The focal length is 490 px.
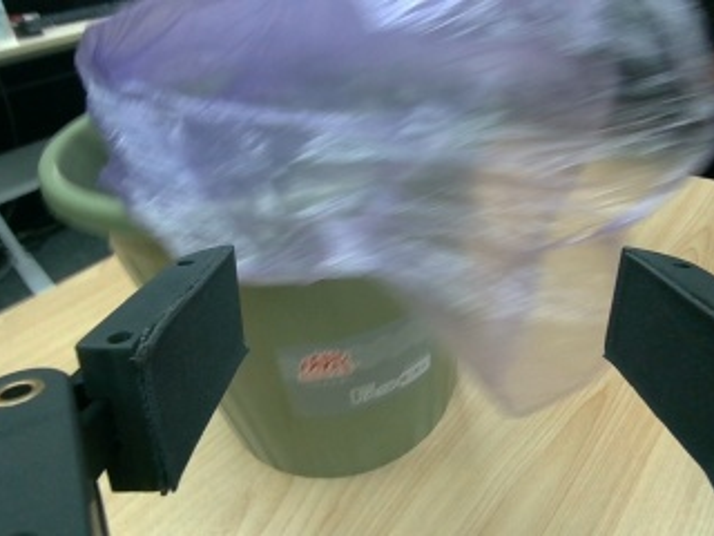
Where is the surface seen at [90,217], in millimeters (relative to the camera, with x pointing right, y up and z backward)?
(-94, 18, -177)

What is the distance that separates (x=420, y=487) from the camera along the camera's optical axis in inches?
10.96

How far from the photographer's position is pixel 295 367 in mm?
219

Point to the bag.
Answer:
(404, 144)

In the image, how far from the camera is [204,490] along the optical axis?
11.64 inches

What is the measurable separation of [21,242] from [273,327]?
6.971 feet

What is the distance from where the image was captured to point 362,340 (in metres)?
0.217

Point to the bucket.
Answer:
(349, 378)

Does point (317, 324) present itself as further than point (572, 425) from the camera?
No

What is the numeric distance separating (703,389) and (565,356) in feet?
0.906

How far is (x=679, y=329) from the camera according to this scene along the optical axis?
72mm

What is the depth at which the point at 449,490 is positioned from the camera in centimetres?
27.4

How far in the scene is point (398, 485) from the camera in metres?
0.281

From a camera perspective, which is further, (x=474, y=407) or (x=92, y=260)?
(x=92, y=260)

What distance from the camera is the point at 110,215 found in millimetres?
174

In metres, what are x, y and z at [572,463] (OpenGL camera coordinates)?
(0.126, -0.114, -0.275)

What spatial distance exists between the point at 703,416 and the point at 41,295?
0.560 meters

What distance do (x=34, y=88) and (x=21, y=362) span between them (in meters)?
1.787

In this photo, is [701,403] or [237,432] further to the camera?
[237,432]
